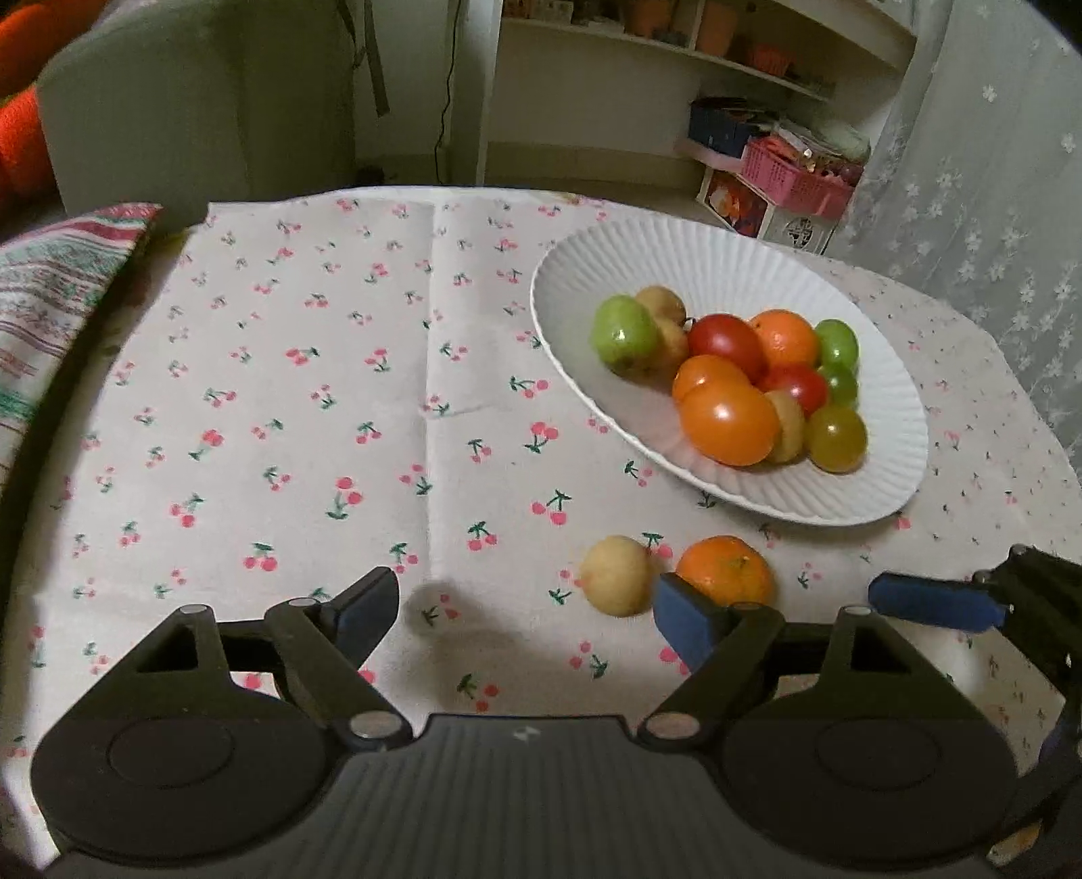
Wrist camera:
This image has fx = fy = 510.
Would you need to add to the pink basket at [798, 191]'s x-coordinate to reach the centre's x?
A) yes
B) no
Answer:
B
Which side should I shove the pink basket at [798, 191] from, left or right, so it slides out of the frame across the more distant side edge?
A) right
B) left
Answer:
A
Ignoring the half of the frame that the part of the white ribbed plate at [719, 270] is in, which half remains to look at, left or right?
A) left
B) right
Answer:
A
